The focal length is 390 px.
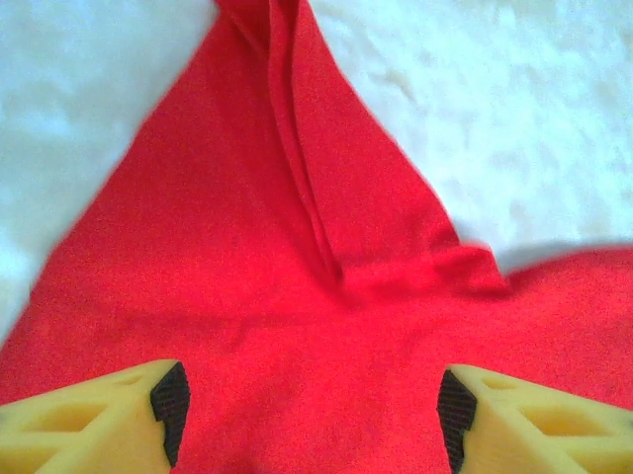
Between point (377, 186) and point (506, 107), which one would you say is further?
point (506, 107)

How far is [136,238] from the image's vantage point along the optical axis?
16.5 centimetres

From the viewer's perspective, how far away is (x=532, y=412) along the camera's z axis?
7.1 centimetres

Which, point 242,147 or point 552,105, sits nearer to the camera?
point 242,147

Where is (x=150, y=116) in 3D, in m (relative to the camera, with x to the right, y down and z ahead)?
(-0.071, -0.056, 0.174)

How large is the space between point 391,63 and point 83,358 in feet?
0.69

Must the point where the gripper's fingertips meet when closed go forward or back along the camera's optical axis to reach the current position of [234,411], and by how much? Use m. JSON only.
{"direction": "forward", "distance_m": 0.077}

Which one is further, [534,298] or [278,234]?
[534,298]

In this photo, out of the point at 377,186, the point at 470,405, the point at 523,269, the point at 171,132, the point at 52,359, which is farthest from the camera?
the point at 523,269

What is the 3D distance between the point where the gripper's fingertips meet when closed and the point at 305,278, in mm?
92

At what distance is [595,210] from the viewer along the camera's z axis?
10.02 inches

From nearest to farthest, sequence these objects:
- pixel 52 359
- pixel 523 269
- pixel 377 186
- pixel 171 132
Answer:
pixel 52 359
pixel 171 132
pixel 377 186
pixel 523 269

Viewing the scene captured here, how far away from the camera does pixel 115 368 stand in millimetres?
158

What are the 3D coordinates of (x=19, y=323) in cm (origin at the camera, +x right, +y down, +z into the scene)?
(-11.4, 3.3, 15.0)

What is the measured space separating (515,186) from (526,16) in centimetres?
11.8

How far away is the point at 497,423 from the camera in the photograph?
0.07 meters

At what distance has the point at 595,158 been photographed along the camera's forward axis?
0.852ft

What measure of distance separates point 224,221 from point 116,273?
0.05 metres

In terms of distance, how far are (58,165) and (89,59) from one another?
0.161ft

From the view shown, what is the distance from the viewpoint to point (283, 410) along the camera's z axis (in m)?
0.18

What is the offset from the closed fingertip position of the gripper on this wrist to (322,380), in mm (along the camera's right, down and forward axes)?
(5, 32, 89)

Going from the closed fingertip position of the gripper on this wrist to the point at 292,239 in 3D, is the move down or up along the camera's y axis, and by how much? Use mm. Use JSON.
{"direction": "up", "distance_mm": 35}

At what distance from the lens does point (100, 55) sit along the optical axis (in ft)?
0.56

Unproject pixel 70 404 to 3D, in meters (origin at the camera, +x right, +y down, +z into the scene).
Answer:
(-0.044, 0.031, 0.071)

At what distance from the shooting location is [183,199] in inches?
6.79

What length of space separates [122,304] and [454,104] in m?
0.21

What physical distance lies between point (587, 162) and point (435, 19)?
0.455 ft
